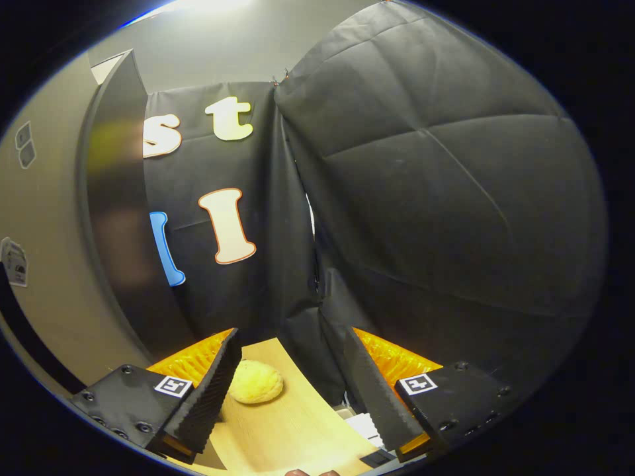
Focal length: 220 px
**Question:** If I'm looking through this camera, how far away is pixel (x=380, y=173)?
**Answer:** The depth is 47.2 cm.

**Question:** Need the farther of pixel (x=378, y=141) and pixel (x=225, y=308) from the camera.
**Answer:** Pixel (x=225, y=308), it's more distant.

**Question:** Is it pixel (x=346, y=182) or pixel (x=254, y=261) that's closer to the camera?
**Answer:** Looks like pixel (x=346, y=182).

**Question:** Could you estimate how far pixel (x=283, y=235) is from the camera?
**Answer:** That's 84.5 cm.

